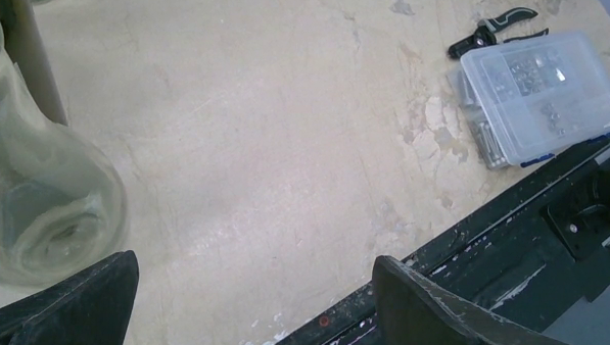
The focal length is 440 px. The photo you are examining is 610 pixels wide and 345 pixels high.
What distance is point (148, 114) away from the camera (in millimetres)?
389

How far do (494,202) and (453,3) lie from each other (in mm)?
261

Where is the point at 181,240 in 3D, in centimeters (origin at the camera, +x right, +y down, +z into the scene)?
(-10.5, 5.8, 36.6)

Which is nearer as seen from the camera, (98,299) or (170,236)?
(98,299)

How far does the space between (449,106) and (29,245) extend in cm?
46.0

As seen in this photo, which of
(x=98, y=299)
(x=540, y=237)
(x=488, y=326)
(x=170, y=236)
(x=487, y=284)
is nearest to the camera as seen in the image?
(x=488, y=326)

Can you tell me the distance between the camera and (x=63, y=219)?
0.17 metres

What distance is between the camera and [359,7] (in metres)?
0.52

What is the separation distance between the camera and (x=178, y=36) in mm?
424

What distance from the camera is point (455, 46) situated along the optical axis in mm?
547

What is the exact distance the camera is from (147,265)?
0.35 m

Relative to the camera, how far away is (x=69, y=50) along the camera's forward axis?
381mm

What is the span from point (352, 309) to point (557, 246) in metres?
0.26

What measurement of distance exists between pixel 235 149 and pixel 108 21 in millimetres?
168

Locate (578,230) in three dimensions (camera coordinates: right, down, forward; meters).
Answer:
(0.311, 0.066, 0.518)

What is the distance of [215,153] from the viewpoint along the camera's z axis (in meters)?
0.40

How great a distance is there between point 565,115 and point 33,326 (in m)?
0.57

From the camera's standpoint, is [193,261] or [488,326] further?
[193,261]

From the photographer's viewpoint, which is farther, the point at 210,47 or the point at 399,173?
the point at 399,173

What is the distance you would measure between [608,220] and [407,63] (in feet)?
0.98

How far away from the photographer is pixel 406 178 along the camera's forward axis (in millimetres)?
470

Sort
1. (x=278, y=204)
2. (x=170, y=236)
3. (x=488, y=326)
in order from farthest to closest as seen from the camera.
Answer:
(x=278, y=204) > (x=170, y=236) > (x=488, y=326)

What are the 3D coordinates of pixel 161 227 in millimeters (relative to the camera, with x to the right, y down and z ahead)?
(-121, 46, 363)
